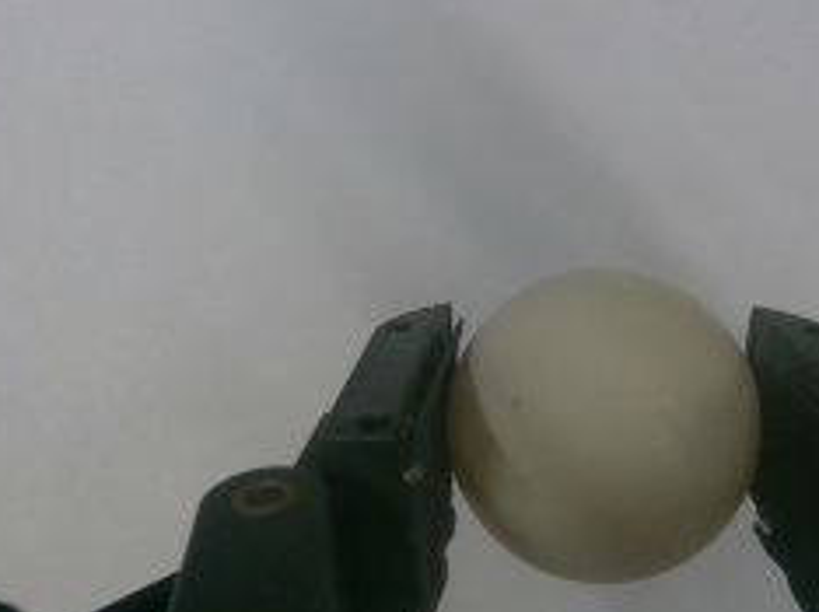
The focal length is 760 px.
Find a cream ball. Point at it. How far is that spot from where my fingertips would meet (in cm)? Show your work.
Where the fingertips would meet: at (584, 372), depth ~ 11.2 cm
Cream ball: at (600, 424), depth ~ 7.8 cm
Forward = object depth - fingertip depth = 7.8 - 11.2 = -3.4 cm
Right of the fingertips ~ -0.1 cm
Down from the fingertips ~ 0.3 cm
Straight-line distance = sqrt(forward**2 + right**2 + down**2) = sqrt((-3.4)**2 + (-0.1)**2 + 0.3**2) = 3.4 cm
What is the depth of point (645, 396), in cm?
8.0
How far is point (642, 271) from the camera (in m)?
0.243
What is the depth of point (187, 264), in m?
0.220
